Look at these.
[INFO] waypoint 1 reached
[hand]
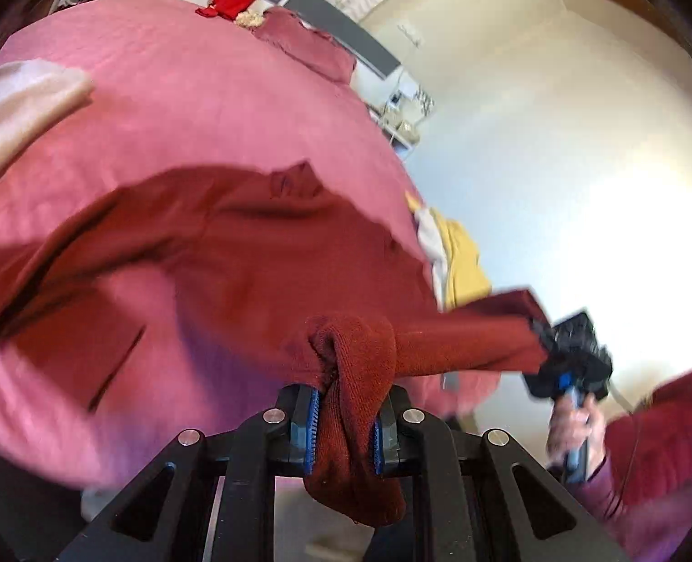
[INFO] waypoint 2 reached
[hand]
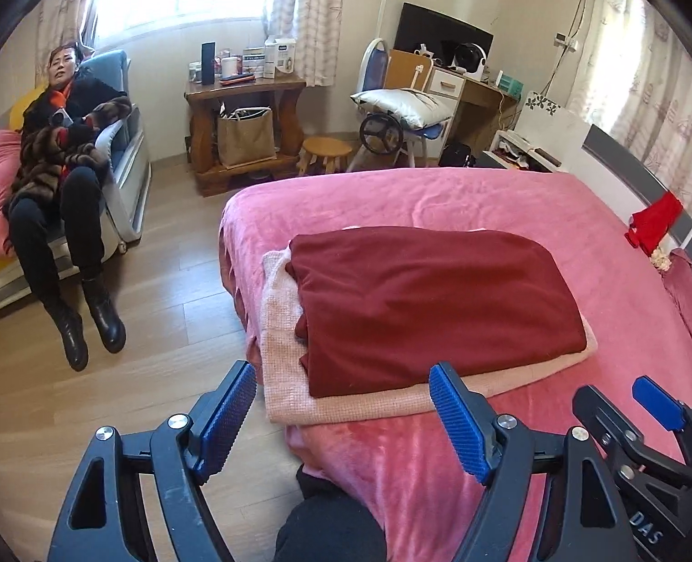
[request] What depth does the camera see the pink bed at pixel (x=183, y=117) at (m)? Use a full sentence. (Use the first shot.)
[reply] The distance between the lens and the pink bed at pixel (x=183, y=117) is 0.37m.
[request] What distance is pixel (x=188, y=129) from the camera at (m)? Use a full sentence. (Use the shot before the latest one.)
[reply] Pixel (x=188, y=129) sits 0.37m from the camera.
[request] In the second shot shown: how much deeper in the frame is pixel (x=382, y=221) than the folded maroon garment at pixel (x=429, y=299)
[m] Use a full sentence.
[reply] The extra depth of pixel (x=382, y=221) over the folded maroon garment at pixel (x=429, y=299) is 0.15m.
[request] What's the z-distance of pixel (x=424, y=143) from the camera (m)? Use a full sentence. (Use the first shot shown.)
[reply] Pixel (x=424, y=143) lies at roughly 1.95m from the camera.
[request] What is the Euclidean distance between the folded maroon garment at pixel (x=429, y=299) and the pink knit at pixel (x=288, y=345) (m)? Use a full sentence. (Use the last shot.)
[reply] The 3D distance between the folded maroon garment at pixel (x=429, y=299) and the pink knit at pixel (x=288, y=345) comes to 0.17m.
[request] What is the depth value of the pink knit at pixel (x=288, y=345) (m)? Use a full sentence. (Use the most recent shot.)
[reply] The camera depth at the pink knit at pixel (x=288, y=345) is 0.29m.
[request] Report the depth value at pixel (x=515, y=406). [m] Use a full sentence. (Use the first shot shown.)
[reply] The estimated depth of pixel (x=515, y=406) from the camera is 1.27m.
